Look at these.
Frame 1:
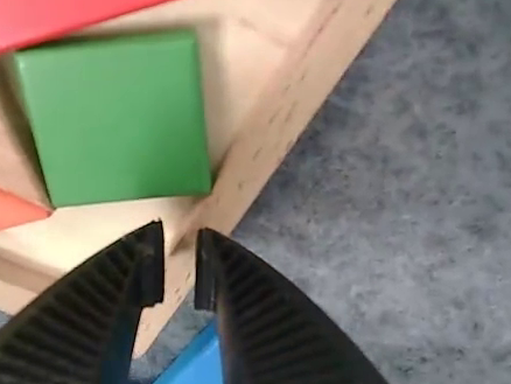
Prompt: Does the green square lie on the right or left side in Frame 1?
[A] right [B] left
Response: B

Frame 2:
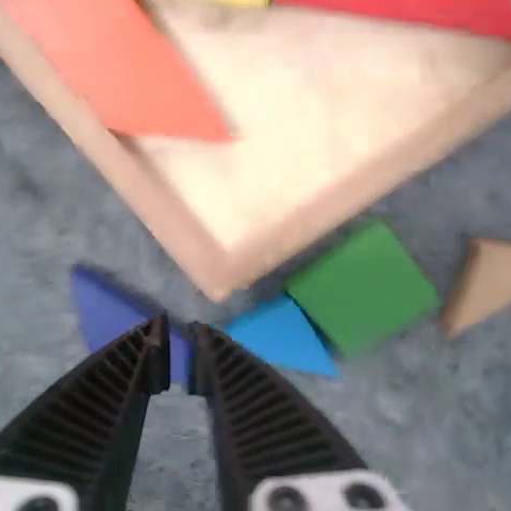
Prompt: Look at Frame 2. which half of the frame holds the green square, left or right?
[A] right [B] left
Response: A

